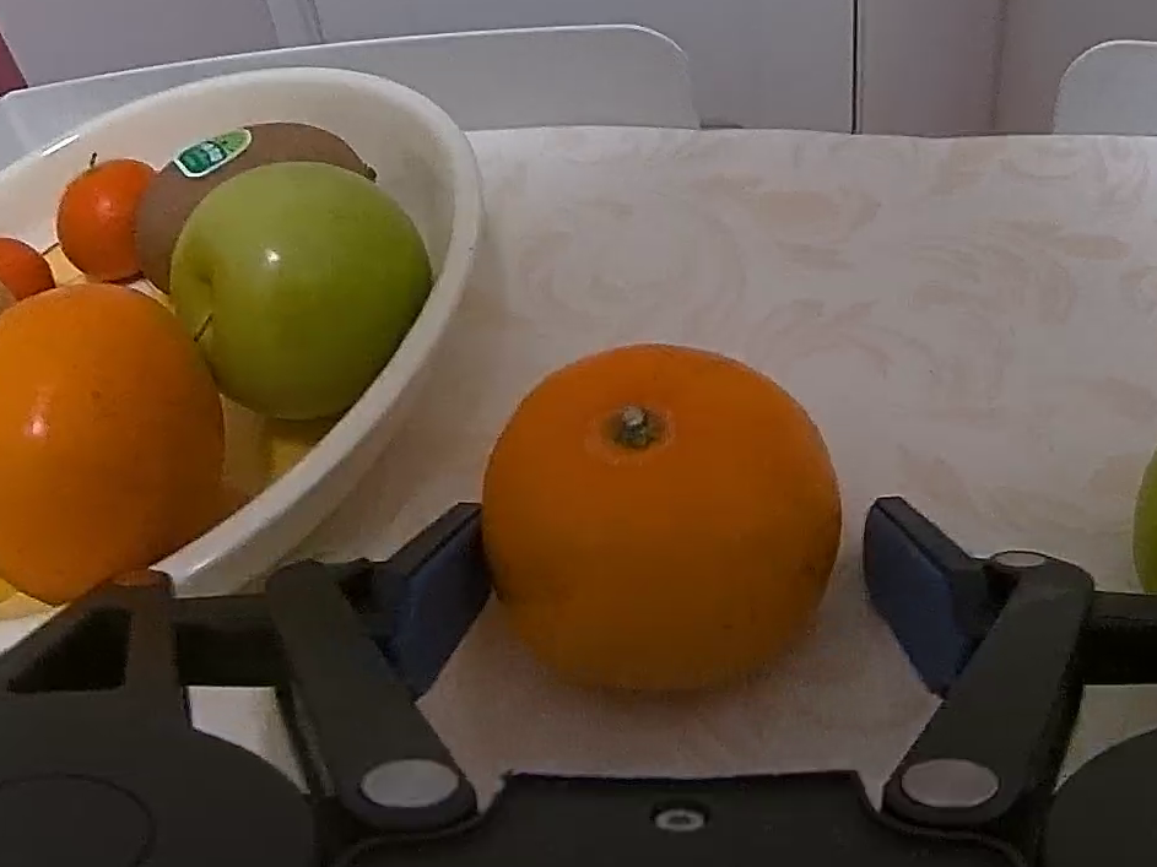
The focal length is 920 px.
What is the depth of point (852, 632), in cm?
15.1
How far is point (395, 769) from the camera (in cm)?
6.2
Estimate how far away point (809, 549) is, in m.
0.13
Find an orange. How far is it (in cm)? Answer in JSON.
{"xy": [663, 516], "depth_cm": 12.1}
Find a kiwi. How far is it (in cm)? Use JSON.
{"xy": [192, 174], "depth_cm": 20.0}
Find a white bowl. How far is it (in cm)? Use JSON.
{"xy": [403, 135], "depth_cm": 23.1}
